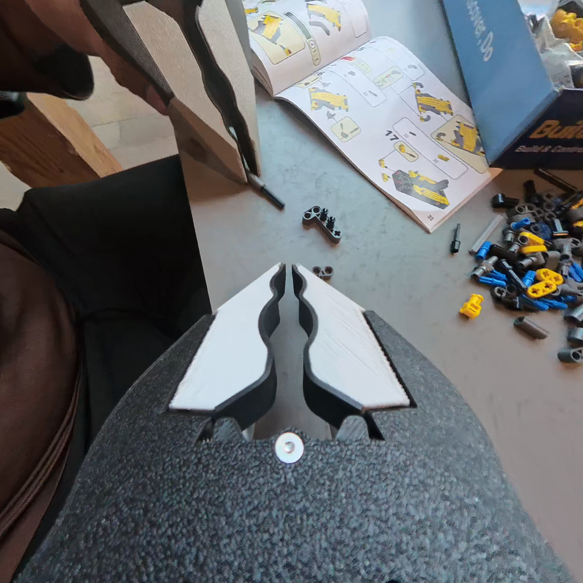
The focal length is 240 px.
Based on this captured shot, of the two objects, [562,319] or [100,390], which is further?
[100,390]

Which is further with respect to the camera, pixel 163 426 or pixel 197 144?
pixel 197 144

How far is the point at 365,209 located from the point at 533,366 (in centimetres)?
14.9

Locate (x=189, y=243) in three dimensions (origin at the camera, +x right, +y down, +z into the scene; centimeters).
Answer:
(-13.5, -6.4, 32.2)

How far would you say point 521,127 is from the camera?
168mm

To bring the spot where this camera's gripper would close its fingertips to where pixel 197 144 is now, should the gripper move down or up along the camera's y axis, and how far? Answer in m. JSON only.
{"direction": "up", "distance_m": 0.109}

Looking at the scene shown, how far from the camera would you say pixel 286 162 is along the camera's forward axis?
0.659ft

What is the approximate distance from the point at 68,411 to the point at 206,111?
262 mm

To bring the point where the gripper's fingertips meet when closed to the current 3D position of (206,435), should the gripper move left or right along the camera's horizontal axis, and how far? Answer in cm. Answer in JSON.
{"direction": "left", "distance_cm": 2.0}

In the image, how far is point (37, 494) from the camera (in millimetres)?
193

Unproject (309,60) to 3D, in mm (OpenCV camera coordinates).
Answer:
(16, -210, 222)

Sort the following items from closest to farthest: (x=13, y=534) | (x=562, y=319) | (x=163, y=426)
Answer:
1. (x=163, y=426)
2. (x=562, y=319)
3. (x=13, y=534)

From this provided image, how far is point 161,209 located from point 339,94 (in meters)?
0.242

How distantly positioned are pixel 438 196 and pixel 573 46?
0.162 metres

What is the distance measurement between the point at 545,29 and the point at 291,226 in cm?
19.4

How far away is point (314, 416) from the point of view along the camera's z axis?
0.143 meters

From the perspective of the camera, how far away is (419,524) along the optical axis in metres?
0.042

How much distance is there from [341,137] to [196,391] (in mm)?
215

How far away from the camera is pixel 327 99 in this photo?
208mm

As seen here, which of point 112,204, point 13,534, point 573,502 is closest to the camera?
point 573,502

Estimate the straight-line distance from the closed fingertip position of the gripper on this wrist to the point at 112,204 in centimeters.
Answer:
29.1

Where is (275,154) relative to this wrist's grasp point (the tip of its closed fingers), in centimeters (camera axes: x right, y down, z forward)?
(-1.3, -10.0, 5.1)

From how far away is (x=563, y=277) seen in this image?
163mm

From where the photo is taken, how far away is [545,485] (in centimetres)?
13.3

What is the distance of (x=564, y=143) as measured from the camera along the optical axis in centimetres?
17.5

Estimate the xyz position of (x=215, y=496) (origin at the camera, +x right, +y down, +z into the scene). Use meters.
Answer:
(-0.014, 0.037, 0.045)

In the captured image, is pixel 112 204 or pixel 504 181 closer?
pixel 504 181
